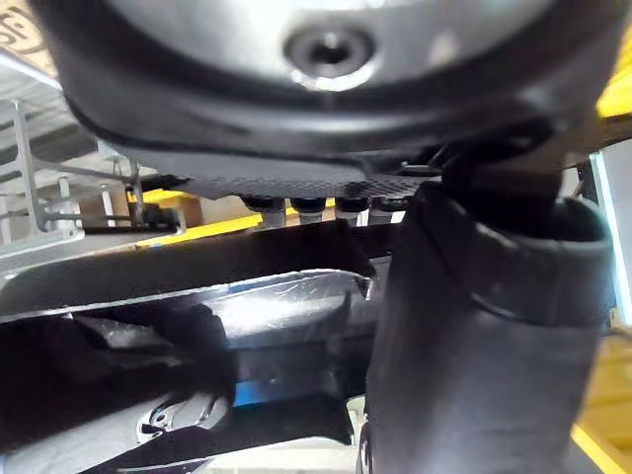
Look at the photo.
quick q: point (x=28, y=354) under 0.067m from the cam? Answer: no
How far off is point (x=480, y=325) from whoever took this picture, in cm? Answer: about 4.7cm
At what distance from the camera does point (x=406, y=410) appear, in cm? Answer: about 6.5cm
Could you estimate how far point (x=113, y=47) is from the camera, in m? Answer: about 0.039m
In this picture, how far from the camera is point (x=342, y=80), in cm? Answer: about 4.3cm
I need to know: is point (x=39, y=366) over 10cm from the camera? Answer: yes
